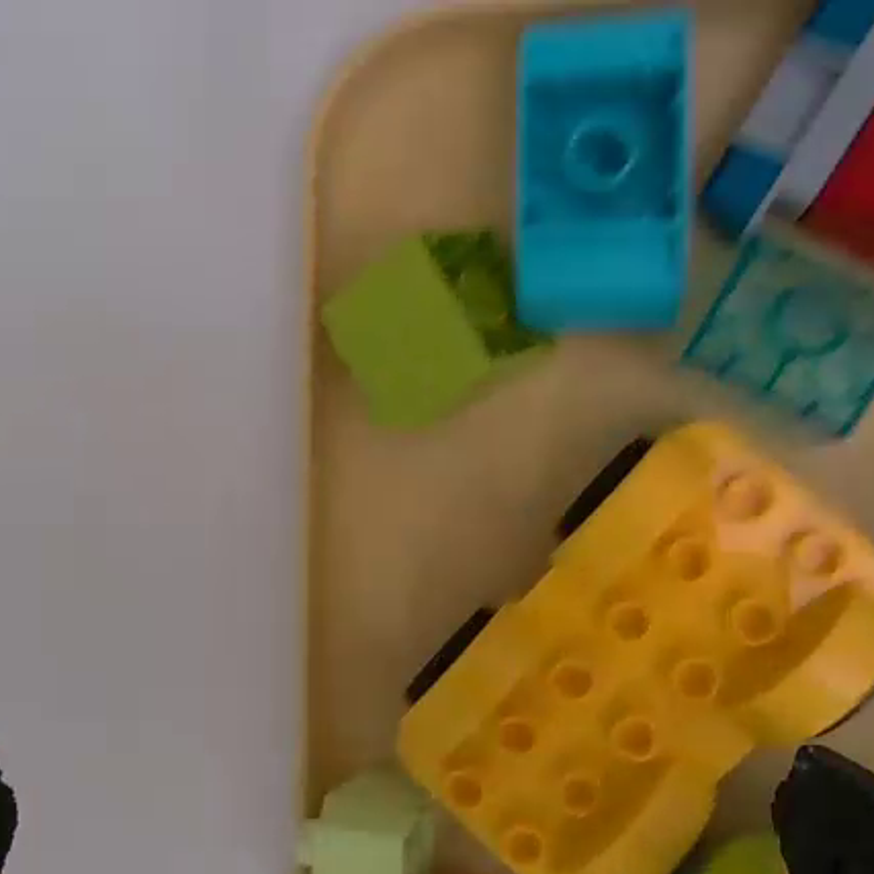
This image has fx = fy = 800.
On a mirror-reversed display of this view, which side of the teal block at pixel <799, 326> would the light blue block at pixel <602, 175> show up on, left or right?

right

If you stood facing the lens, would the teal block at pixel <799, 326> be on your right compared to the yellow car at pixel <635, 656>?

no

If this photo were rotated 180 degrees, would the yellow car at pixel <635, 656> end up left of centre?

yes

